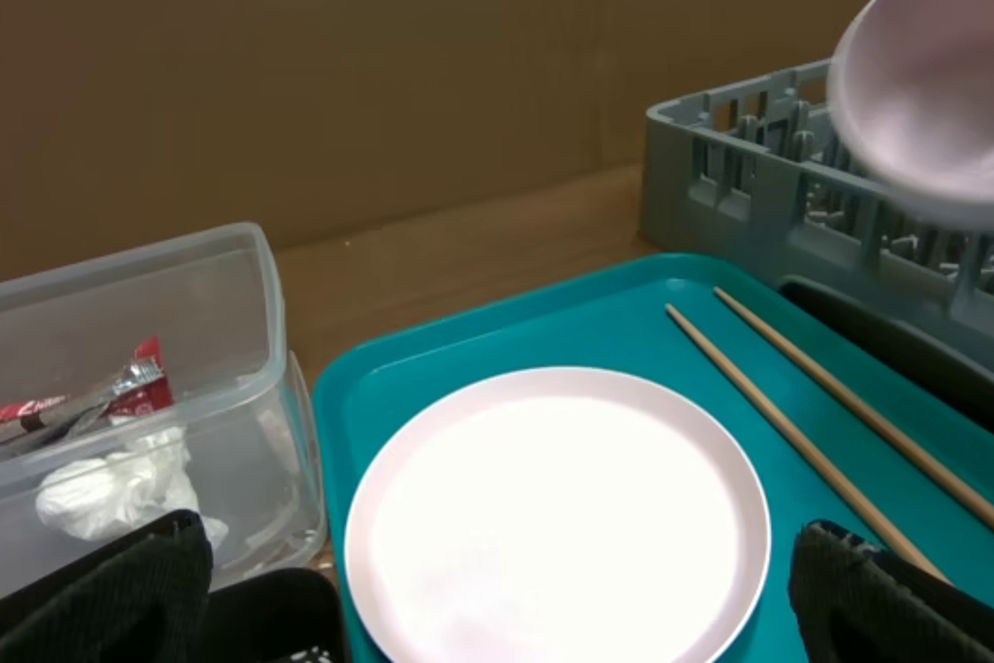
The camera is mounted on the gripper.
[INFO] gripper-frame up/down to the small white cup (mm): 59 up
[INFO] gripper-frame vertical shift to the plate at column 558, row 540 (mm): 137 down
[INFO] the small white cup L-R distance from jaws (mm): 196 right
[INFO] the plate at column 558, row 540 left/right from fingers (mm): 26 right
